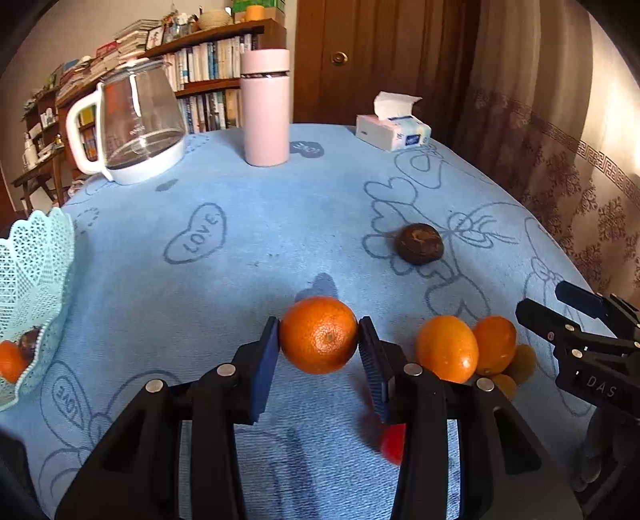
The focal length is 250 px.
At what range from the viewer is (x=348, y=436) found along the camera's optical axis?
104mm

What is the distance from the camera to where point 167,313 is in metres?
0.147

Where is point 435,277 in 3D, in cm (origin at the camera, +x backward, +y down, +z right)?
(-18.7, 1.3, 9.8)

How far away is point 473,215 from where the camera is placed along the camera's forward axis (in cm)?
26.3

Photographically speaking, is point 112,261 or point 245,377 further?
point 112,261

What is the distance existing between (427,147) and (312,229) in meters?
0.372

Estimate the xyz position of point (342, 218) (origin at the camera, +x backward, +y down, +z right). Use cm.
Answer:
(-23.4, -4.2, 2.4)

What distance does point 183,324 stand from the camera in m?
0.143

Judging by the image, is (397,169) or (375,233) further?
(397,169)

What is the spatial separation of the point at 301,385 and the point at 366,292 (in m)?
0.081

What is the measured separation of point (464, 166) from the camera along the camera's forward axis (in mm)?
380

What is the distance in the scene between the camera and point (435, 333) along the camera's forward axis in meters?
0.122

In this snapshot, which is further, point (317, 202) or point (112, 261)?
point (317, 202)

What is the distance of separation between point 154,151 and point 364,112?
39.72 inches

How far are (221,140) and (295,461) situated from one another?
457mm

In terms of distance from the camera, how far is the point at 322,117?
1.032 metres

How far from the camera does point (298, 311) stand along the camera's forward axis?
0.363ft
